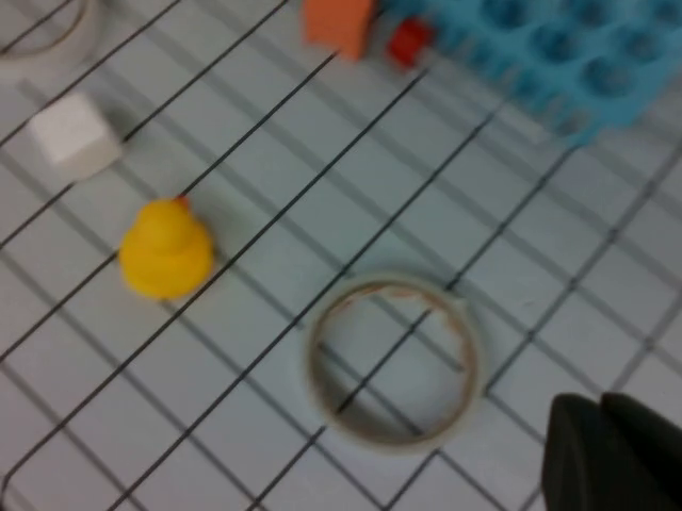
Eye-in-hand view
Q1. Which is the closer of the two, the spot at x=172, y=42 or the spot at x=412, y=345?
(A) the spot at x=412, y=345 (B) the spot at x=172, y=42
A1. A

Q2. which is deeper the spot at x=31, y=463 or the spot at x=452, y=129
(A) the spot at x=452, y=129 (B) the spot at x=31, y=463
A2. A

Q3. How far back from the lens is the spot at x=232, y=476?
(A) 336 millimeters (B) 215 millimeters
A3. A

Q4. Give the depth of the spot at x=194, y=339 relative to the camera.
(A) 146 millimeters (B) 229 millimeters (C) 93 millimeters (D) 360 millimeters
A4. D

Q5. What's the 3D distance the spot at x=399, y=426 to the spot at x=194, y=339?
(A) 41 millimeters (B) 59 millimeters (C) 122 millimeters (D) 85 millimeters
A5. C

Q6. How far off is the spot at x=399, y=426 from whoever took this picture?
(A) 343 millimeters (B) 202 millimeters
A6. A

